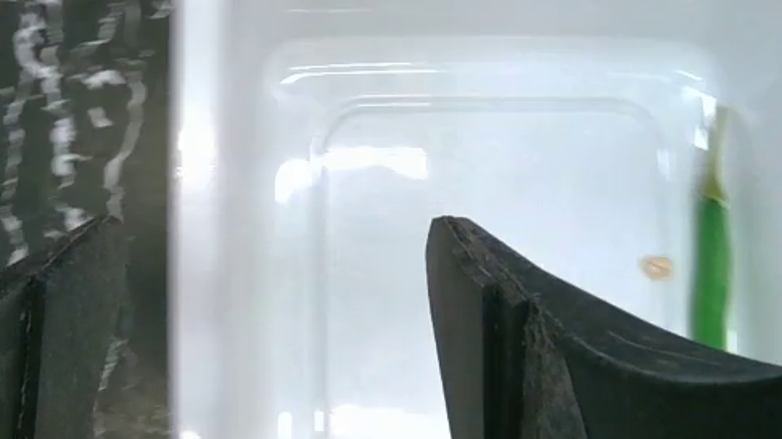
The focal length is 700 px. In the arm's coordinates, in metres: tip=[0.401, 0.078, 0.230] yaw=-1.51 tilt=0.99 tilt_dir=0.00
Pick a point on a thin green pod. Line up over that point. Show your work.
Thin green pod: pixel (713, 270)
Spot straight below the gripper: (254, 228)
Offset right in the picture ≈ 0.245 m
Offset up in the picture ≈ -0.025 m
Picture right, in the arm's axes = (cos(yaw), sin(yaw)) = (cos(-1.51), sin(-1.51)) = (0.061, -0.998)
Picture up, in the arm's axes = (-sin(yaw), cos(yaw)) = (0.998, 0.061)
Move = offset right × picture right + offset up × picture up = 0.245 × (0.061, -0.998) + (-0.025) × (0.998, 0.061) = (-0.010, -0.246) m
Goal = tip + move = (0.401, 0.078) + (-0.010, -0.246) = (0.391, -0.168) m
Length of the move = √((-0.010)² + (-0.246)²) = 0.246 m
Lined up already (within 0.02 m)? 0.246 ≥ 0.02, so no
